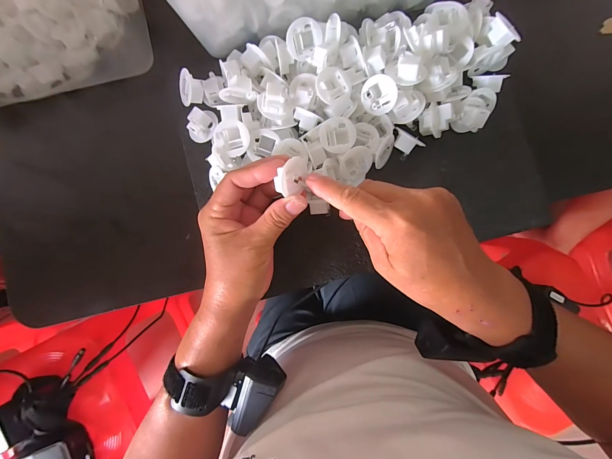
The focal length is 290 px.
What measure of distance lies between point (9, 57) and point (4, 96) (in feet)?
0.129

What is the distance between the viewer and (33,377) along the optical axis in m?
0.514

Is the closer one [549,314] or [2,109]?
[549,314]

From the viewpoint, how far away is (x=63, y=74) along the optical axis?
0.997 feet

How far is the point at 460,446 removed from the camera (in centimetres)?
19.1

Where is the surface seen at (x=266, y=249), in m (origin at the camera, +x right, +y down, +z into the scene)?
(-0.031, 0.016, 0.231)

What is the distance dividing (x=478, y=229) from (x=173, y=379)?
31.1 cm

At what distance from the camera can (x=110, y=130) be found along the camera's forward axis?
30.2cm

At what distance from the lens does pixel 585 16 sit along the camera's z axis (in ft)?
1.074

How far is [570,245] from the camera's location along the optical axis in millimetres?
875

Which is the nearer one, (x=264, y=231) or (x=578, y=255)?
(x=264, y=231)

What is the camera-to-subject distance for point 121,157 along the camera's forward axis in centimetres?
30.9

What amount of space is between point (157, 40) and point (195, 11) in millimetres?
100

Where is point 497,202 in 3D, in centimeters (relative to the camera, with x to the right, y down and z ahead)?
(19.0, -2.7, 29.5)

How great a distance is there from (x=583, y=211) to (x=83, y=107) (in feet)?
3.616

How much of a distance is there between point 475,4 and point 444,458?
392 mm

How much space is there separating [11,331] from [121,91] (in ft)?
2.877

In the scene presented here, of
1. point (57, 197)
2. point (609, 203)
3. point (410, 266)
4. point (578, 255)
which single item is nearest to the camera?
point (410, 266)

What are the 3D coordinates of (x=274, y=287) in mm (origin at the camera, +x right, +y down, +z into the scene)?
(-30, 56, 277)

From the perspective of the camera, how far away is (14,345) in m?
0.790

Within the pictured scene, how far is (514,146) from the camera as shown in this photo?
29.4cm

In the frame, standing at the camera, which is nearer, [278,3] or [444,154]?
[278,3]

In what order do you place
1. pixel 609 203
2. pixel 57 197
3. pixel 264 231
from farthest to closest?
pixel 609 203 > pixel 57 197 > pixel 264 231
